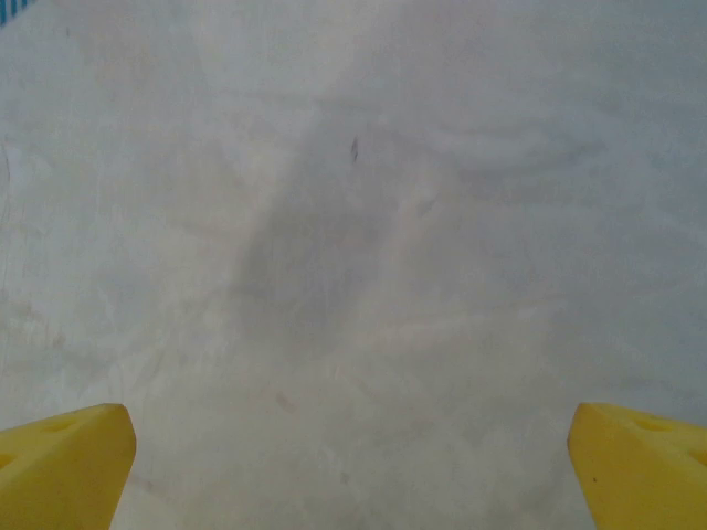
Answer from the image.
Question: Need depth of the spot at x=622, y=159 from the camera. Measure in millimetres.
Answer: 180 mm

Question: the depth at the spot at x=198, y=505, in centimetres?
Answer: 11.3 cm

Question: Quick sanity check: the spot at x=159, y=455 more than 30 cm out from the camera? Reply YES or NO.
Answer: NO

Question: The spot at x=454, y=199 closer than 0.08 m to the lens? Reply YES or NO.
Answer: NO

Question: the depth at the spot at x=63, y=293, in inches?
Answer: 6.0 in

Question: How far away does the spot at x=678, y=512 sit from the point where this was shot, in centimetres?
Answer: 6.5 cm

